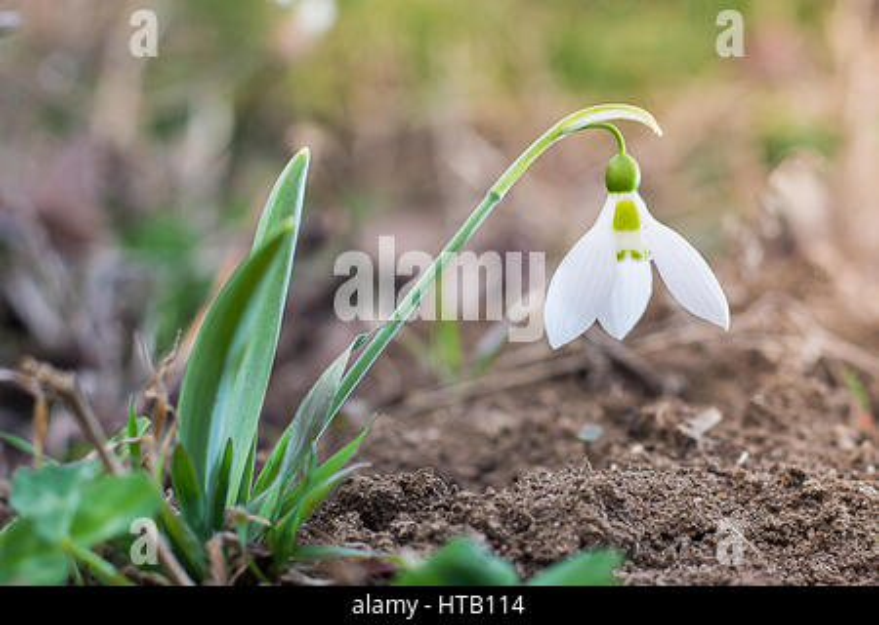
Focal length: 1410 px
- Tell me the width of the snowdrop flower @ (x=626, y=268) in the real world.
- Roughly 1.2 in.
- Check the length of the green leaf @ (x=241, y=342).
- About 2.7 in.
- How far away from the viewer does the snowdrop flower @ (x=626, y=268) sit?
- 10.8 in, roughly.
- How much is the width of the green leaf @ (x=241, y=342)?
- Looks like 0.5 in.
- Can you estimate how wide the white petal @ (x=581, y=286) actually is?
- About 0.4 in.
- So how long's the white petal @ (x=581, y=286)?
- 1.0 in.
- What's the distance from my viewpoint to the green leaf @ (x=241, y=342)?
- 9.8 in from the camera.
